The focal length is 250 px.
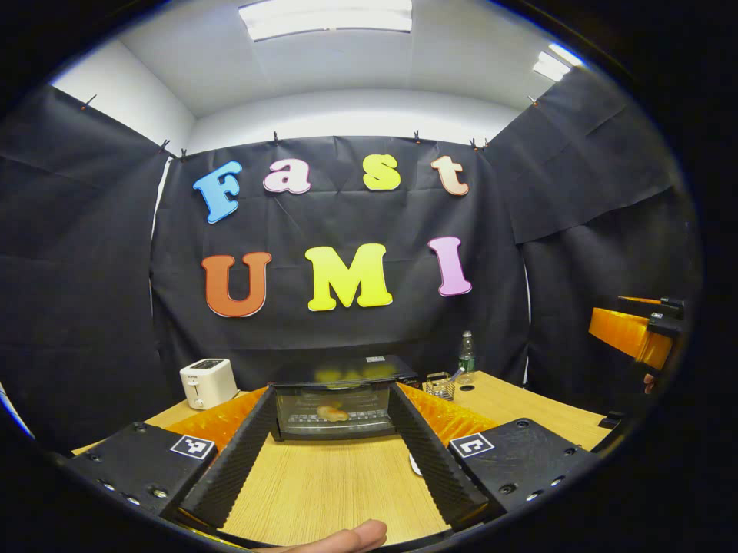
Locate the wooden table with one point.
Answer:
[331, 492]

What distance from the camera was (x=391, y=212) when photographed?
3.410 feet

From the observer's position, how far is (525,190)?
978mm

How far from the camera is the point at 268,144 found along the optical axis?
1.015 m

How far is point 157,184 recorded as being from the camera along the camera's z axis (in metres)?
0.767

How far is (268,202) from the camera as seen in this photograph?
960mm

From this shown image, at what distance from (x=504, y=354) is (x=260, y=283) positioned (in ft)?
3.652

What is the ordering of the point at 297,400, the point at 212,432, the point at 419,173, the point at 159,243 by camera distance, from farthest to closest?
the point at 419,173, the point at 159,243, the point at 297,400, the point at 212,432

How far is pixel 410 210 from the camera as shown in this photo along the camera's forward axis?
3.427 feet

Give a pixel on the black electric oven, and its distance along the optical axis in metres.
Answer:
(336, 399), 0.451 metres

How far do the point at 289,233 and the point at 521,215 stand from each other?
1090mm

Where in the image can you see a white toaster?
(207, 382)

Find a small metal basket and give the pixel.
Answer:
[439,385]

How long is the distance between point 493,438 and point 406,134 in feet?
5.352

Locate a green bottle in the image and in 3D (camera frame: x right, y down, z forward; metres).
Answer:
[466, 359], at (0.327, 0.303, 0.720)

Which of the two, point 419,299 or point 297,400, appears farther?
point 419,299

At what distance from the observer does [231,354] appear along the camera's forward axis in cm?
80.9

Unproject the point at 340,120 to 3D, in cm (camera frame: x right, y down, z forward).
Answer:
(-13.7, -110.5, 123.9)

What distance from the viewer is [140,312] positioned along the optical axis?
64.5cm

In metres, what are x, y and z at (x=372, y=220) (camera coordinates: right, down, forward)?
(0.019, -0.266, 1.013)

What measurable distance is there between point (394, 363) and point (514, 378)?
798 millimetres
